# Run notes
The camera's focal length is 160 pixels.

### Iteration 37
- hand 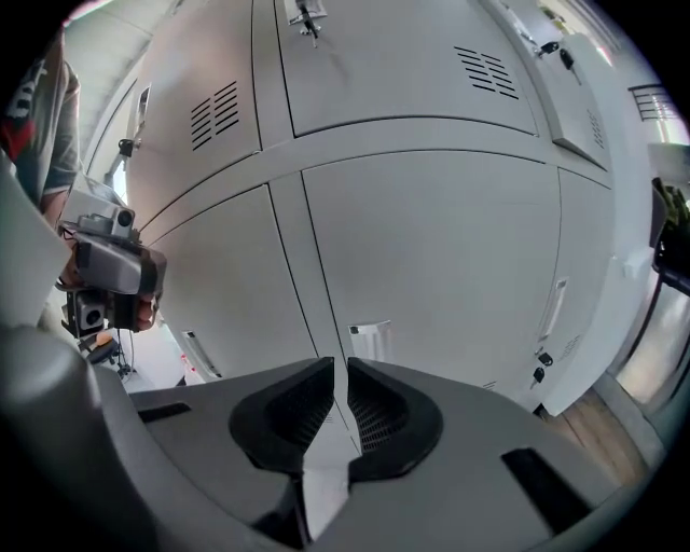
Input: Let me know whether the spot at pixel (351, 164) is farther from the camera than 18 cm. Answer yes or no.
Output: No
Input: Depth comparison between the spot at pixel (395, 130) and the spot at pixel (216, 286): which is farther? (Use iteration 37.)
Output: spot at pixel (216, 286)
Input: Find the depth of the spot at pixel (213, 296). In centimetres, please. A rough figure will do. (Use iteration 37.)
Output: 17

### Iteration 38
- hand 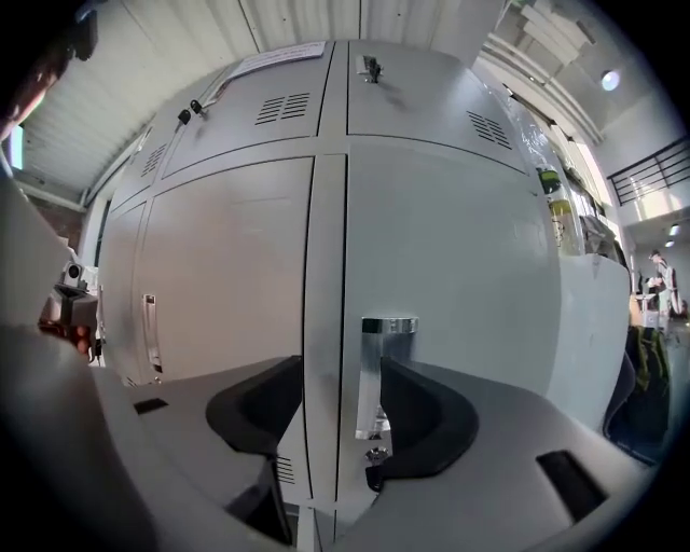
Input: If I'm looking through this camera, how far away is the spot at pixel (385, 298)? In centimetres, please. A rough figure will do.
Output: 12
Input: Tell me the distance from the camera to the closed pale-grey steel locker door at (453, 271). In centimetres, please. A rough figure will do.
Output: 12

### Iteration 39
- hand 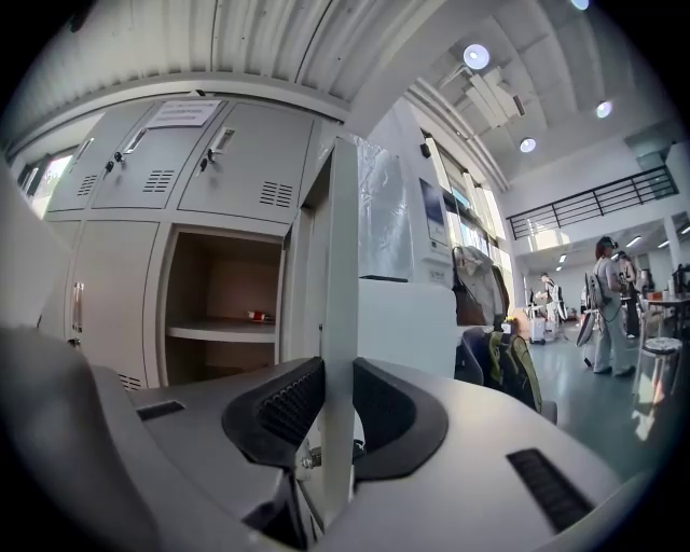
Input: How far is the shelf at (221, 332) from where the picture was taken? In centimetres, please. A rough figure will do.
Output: 29
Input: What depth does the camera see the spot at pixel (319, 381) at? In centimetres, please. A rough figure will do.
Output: 9
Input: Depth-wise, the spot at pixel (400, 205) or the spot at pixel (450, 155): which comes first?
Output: spot at pixel (400, 205)
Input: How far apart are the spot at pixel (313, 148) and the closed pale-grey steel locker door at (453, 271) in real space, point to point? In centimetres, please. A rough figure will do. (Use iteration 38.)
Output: 18
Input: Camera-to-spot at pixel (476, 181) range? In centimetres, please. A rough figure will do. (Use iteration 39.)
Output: 347
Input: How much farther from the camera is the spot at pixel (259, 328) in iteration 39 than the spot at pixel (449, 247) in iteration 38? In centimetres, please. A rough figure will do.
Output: 27
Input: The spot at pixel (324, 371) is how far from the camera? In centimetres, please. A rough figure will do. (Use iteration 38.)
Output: 12
